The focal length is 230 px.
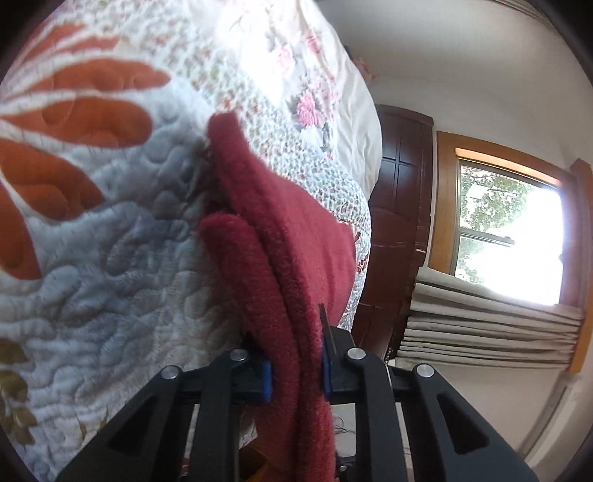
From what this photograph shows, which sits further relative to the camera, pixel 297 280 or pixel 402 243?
pixel 402 243

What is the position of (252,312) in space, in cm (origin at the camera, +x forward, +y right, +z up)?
(9.3, -1.8, -2.6)

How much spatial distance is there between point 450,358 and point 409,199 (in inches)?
37.35

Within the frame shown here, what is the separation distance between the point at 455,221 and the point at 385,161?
1.852 ft

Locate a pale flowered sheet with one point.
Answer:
(318, 74)

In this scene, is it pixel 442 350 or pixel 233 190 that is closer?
pixel 233 190

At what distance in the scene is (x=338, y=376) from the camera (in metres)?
0.071

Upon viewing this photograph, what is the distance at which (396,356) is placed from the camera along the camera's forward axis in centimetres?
109.7

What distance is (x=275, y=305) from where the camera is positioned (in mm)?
93

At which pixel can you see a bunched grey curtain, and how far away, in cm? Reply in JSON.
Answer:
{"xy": [482, 322], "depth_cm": 89.1}

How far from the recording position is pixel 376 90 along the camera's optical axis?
129.0cm

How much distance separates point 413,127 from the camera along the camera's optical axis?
3.764ft

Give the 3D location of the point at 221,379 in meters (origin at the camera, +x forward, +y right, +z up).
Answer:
(0.065, -0.025, -0.044)

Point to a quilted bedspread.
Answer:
[111, 241]

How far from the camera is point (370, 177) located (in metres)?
1.055

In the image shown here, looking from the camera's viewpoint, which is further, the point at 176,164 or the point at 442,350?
the point at 442,350

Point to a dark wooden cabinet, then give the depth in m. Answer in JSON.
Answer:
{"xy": [400, 207], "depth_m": 1.132}

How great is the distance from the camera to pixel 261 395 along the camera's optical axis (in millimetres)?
66

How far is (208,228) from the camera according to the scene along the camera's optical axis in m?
0.098

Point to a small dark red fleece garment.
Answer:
[293,237]

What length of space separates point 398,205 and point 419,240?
22.1 centimetres

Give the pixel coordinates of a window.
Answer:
[511, 230]

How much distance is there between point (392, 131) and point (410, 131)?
4.85 inches
